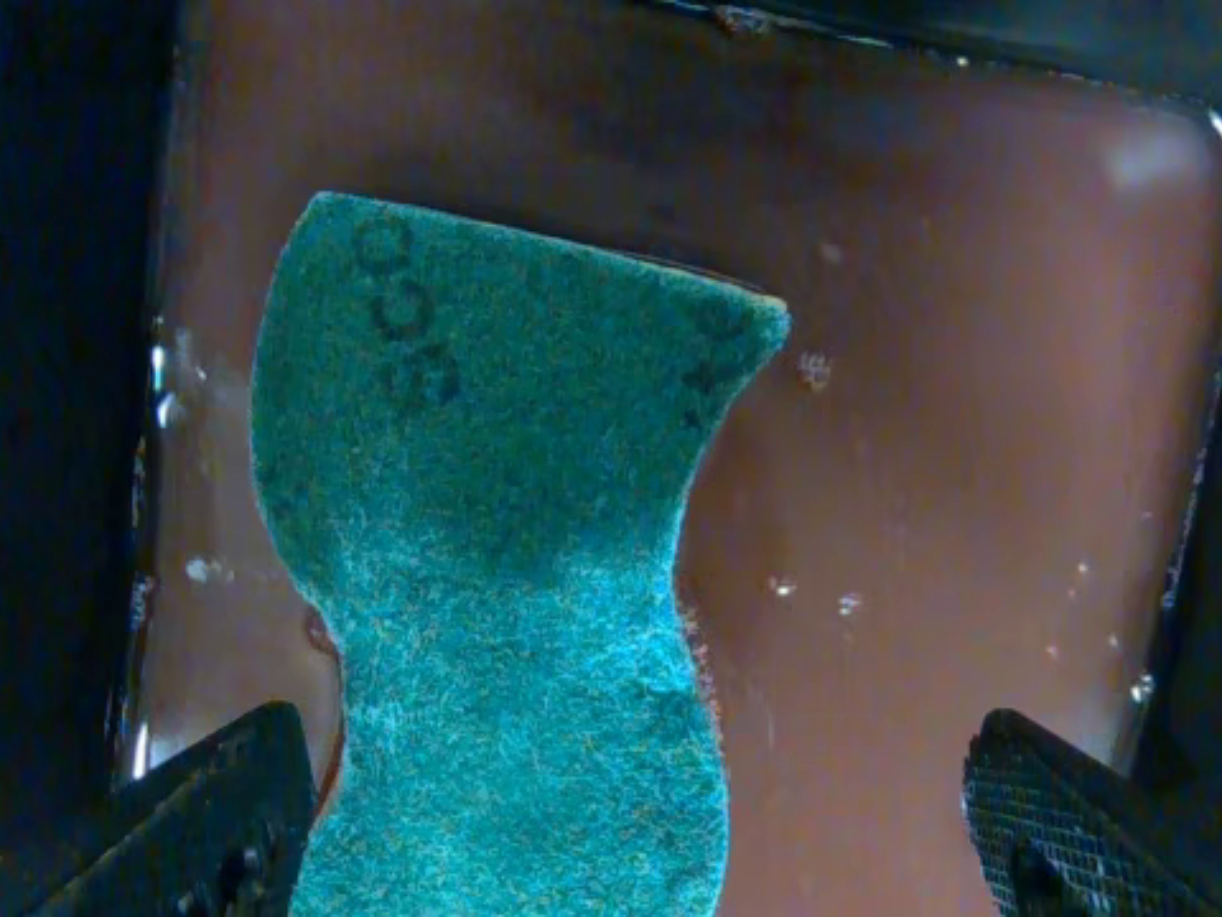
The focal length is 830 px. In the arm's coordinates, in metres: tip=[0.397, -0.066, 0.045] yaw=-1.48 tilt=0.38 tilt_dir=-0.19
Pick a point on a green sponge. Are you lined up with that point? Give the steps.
Green sponge: pixel (500, 368)
Where the gripper would land: (616, 682)
Error right in the image ~ -0.016 m
Error up in the image ~ 0.044 m
Image right, in the arm's axes = (cos(yaw), sin(yaw)) = (cos(-1.48), sin(-1.48)) = (0.091, -0.996)
Image up, in the arm's axes = (-sin(yaw), cos(yaw)) = (0.996, 0.091)
Move = error right * image right + error up * image up = -0.016 * (0.091, -0.996) + 0.044 * (0.996, 0.091) = (0.042, 0.020) m
New position = tip + move = (0.397, -0.066) + (0.042, 0.020) = (0.439, -0.046) m
Length of the move = sqrt(0.042**2 + 0.020**2) = 0.047 m
Lined up (within 0.02 m)? 0.047 >= 0.02, so no
